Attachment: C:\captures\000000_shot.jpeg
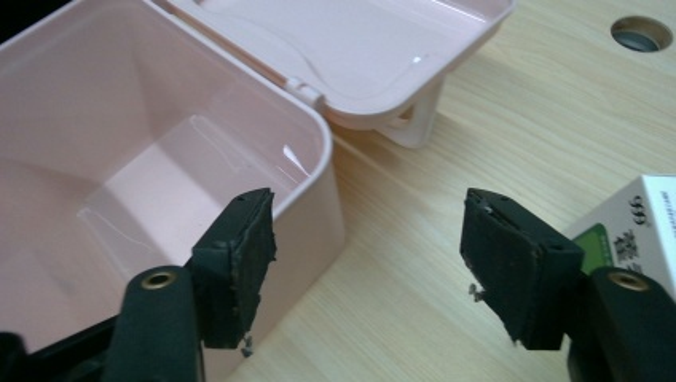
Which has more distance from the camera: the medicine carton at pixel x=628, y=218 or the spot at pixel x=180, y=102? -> spot at pixel x=180, y=102
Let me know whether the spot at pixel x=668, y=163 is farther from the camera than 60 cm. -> no
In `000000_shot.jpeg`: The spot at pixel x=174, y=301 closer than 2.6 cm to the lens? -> no
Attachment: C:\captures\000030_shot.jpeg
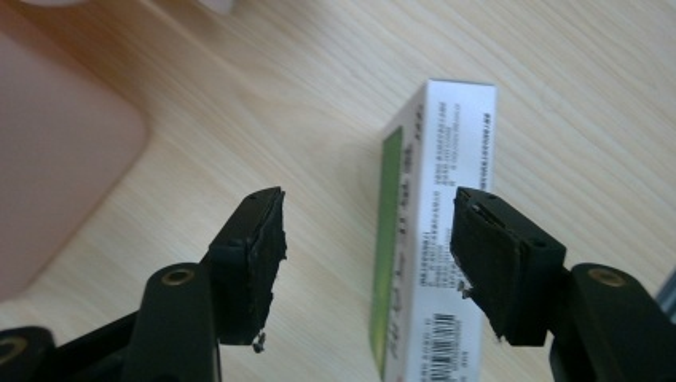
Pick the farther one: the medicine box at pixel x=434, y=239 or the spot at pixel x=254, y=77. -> spot at pixel x=254, y=77
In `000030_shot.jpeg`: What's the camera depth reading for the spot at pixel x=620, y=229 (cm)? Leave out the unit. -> 23.3
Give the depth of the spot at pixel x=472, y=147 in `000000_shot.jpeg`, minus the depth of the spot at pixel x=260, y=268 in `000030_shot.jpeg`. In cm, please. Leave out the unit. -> 21.1
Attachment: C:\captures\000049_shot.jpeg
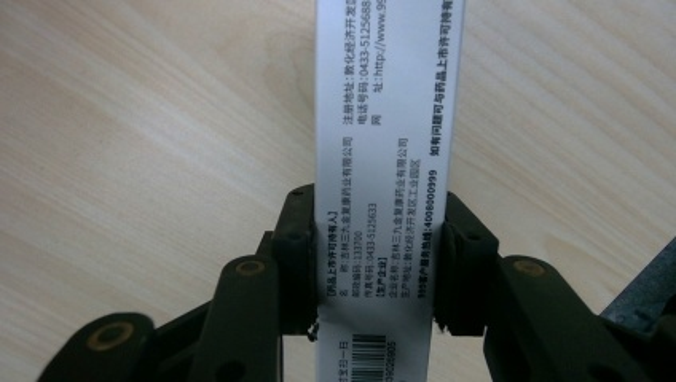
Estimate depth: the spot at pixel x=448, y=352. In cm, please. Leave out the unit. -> 19.6
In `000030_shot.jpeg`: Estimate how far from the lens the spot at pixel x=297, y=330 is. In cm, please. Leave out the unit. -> 22.5
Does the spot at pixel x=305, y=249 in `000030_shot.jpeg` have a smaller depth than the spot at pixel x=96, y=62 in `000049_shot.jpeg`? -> no
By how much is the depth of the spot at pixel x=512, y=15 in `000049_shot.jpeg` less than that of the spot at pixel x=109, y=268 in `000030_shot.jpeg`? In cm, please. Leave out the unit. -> 6.5
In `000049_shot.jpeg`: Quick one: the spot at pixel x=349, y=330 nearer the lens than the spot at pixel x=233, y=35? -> yes
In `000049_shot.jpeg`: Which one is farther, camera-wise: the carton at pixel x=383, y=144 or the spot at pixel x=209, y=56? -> spot at pixel x=209, y=56
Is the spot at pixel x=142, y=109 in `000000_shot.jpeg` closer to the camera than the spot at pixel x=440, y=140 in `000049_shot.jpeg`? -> no
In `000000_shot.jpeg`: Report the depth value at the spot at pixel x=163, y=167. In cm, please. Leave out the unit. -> 31.0
